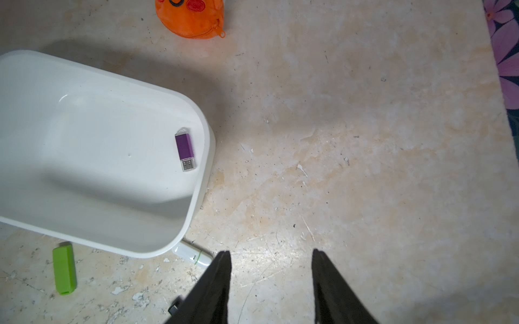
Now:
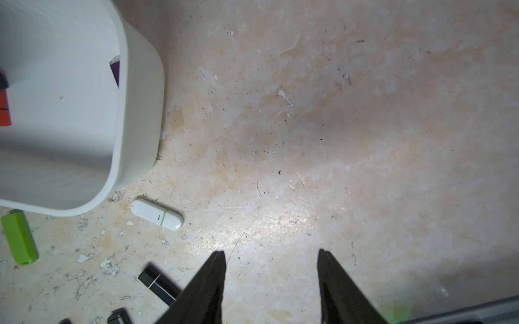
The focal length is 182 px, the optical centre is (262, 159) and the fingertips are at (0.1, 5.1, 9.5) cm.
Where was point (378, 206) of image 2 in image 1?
[367, 258]
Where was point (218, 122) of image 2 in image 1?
[251, 183]
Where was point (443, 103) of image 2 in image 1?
[412, 184]
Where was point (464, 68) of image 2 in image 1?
[425, 161]
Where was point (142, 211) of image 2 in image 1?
[180, 250]
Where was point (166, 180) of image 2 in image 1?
[203, 226]
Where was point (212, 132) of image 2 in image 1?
[245, 190]
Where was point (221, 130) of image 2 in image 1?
[252, 190]
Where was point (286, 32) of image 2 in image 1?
[306, 125]
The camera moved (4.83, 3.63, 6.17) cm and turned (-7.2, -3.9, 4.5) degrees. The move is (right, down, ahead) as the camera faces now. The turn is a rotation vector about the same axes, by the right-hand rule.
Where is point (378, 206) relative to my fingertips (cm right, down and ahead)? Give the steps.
In image 1: (367, 258)
Lens distortion: small, but non-square pixels can throw off triangulation
Depth ≈ 19.3 cm
Right of the camera ≈ 12.3 cm
Down from the camera ≈ 4.7 cm
Offset = (right, down, depth) - fingertips = (12.3, 4.7, 19.3) - (0.1, 5.1, 9.5) = (12.2, -0.4, 9.8) cm
Between the fingers? no
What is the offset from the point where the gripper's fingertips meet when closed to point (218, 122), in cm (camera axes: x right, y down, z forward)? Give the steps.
In image 1: (251, 183)
Lens distortion: small
Corrected for the turn = (251, 183) rotated by (7.2, 3.9, -4.5) degrees = (264, 160)
Shift in x = 264 - 218 = 46 px
Pixels from centre = 264 - 262 = 2 px
Depth = (focal length × move right - pixels from centre × move ahead) / shift = (182 × 4.83 - 2 × 6.17) / 46 = (879.06 - 12.34) / 46 = 866.72 / 46 = 18.8 cm
Right of the camera ≈ -4.5 cm
Down from the camera ≈ -3.6 cm
Offset = (right, down, depth) - fingertips = (-4.5, -3.6, 18.8) - (0.1, 5.1, 9.5) = (-4.6, -8.7, 9.3) cm
Between the fingers? no
